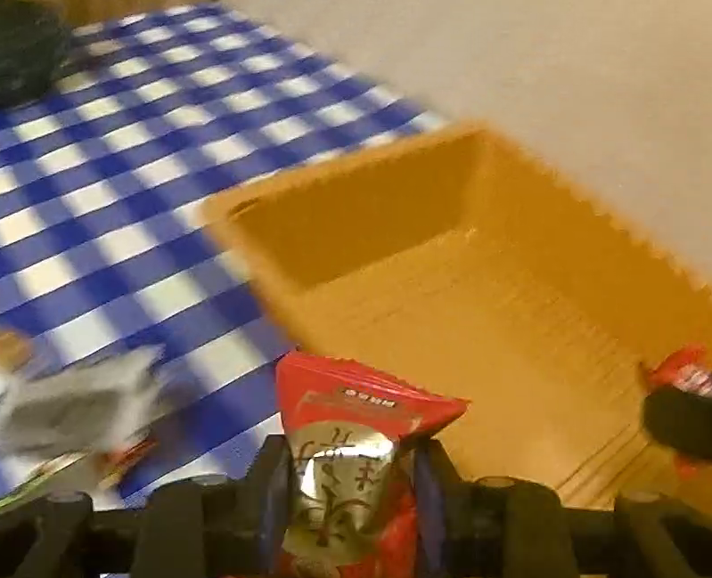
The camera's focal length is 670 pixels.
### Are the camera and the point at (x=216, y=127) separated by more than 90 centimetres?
no

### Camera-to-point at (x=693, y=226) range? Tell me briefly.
Maybe 43.0 centimetres.

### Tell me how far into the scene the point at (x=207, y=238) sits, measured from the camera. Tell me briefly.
Looks like 40.6 centimetres.

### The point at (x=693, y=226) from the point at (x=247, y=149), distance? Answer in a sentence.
It's about 33.4 centimetres.

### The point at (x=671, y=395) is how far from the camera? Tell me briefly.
Estimated at 18.3 centimetres.

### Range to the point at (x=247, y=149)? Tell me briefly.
Estimated at 48.8 centimetres.

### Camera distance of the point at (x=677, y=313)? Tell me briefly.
Approximately 34.8 centimetres.

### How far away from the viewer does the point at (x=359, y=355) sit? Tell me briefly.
Maybe 35.1 centimetres.

